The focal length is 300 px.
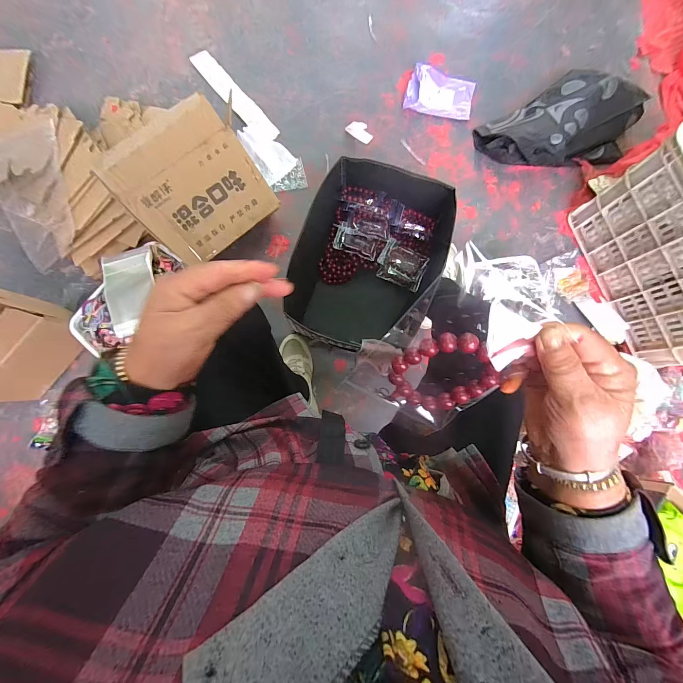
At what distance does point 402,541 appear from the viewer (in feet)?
0.697

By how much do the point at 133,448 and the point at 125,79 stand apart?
124.0cm

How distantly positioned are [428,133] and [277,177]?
49.2 centimetres

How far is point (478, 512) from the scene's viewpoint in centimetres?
35.3

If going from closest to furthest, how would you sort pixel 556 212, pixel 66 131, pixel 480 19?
pixel 66 131, pixel 556 212, pixel 480 19

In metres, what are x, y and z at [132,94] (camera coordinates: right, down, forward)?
(-0.638, -0.753, 0.921)

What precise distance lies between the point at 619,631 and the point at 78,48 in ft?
5.550

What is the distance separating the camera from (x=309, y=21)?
1015 millimetres

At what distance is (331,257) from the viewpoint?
2.685 feet

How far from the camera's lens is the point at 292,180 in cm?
89.0

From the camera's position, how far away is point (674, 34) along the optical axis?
1.016 metres

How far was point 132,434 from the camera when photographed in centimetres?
22.0

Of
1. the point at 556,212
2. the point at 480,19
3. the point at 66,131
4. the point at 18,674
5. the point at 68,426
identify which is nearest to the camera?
the point at 18,674

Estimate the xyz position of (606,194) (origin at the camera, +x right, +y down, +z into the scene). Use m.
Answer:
(0.678, -0.375, 0.772)

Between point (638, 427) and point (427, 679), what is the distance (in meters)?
0.948

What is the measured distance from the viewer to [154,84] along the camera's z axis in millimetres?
931

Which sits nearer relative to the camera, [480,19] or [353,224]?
[353,224]

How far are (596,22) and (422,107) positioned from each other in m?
0.716

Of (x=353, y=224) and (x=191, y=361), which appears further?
(x=353, y=224)

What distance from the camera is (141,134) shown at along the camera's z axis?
23.53 inches

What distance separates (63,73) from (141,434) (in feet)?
4.338

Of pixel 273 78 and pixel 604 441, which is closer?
pixel 604 441

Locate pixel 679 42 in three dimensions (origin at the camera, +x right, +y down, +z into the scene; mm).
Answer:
(1112, -985, 995)
